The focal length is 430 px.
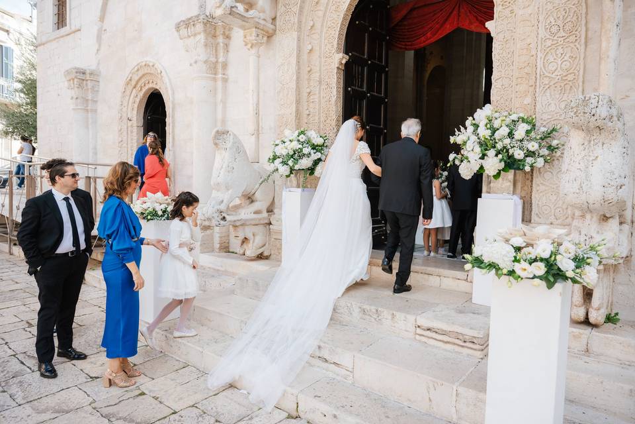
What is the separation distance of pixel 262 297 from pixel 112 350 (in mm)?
1704

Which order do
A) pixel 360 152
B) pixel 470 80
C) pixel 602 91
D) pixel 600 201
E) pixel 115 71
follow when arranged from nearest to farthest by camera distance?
pixel 600 201 < pixel 602 91 < pixel 360 152 < pixel 115 71 < pixel 470 80

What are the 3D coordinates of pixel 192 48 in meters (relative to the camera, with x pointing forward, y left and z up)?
(7.43, 2.16, 2.82)

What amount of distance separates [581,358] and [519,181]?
187 cm

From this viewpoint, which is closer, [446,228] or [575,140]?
[575,140]

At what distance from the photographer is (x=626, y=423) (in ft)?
8.75

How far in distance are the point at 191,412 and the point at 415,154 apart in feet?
9.90

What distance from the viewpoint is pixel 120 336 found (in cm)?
348

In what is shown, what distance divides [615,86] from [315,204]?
2972 mm

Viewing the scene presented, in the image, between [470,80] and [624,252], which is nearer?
[624,252]

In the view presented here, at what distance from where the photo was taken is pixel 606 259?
2.83 m

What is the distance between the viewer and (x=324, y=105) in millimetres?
6207

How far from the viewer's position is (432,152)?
13.1 meters

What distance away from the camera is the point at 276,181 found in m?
6.55

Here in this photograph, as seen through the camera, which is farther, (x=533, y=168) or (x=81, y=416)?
(x=533, y=168)

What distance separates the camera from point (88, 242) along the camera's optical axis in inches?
165

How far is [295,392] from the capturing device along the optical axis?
3205 millimetres

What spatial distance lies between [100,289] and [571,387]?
6.48 metres

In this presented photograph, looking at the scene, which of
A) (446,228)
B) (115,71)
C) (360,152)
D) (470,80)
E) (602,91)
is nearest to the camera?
(602,91)

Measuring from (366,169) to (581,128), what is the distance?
363 cm

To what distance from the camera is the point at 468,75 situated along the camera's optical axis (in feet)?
43.4

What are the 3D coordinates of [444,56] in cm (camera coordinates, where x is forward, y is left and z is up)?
(1366, -406, 494)

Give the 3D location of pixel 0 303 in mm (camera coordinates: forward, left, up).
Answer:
(5969, 4412, -1274)
